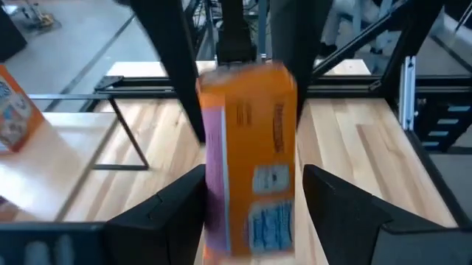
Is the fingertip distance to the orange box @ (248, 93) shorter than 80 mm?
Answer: Yes
